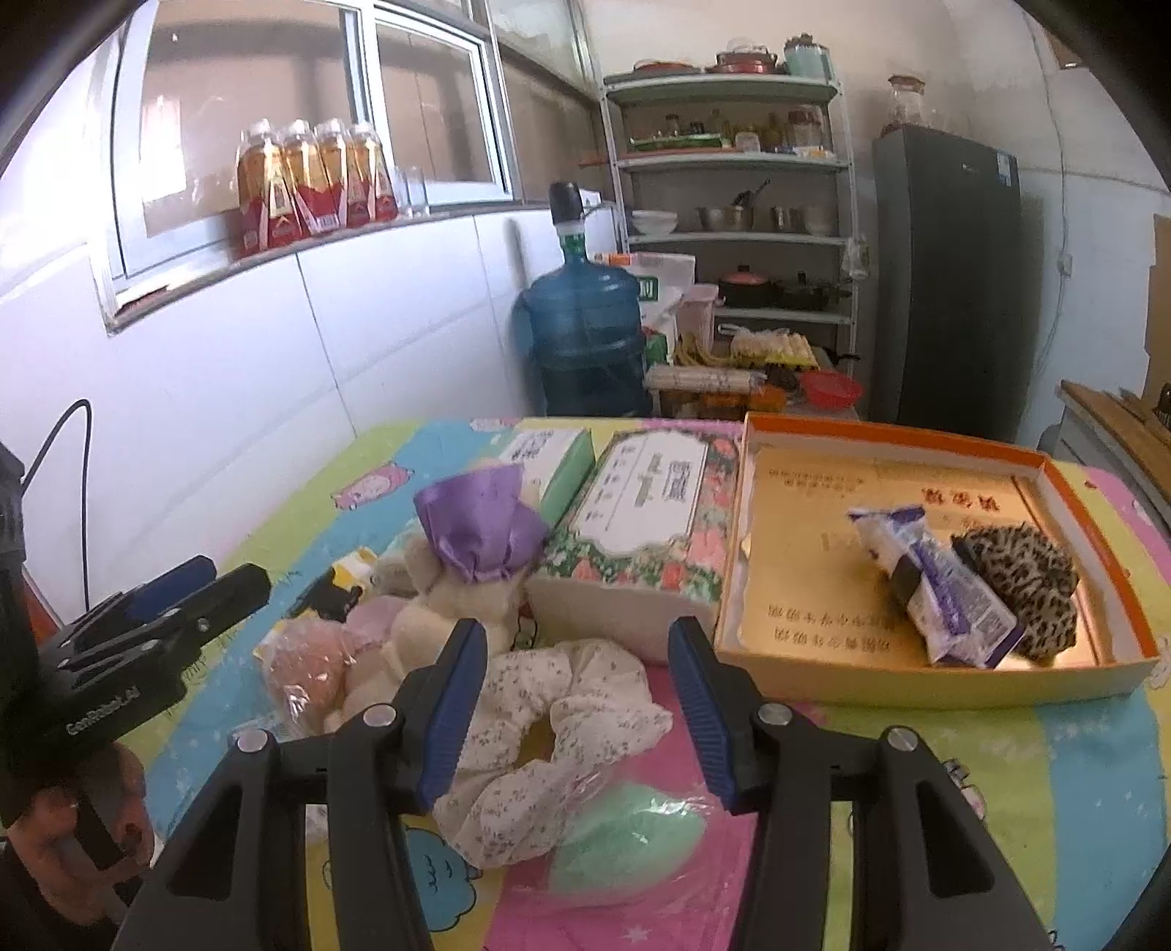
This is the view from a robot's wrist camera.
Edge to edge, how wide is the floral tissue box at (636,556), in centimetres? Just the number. 7.9
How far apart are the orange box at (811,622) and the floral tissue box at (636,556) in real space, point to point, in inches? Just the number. 4.1
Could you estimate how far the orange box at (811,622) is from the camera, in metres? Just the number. 0.203
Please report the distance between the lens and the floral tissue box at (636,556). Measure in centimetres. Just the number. 18.7
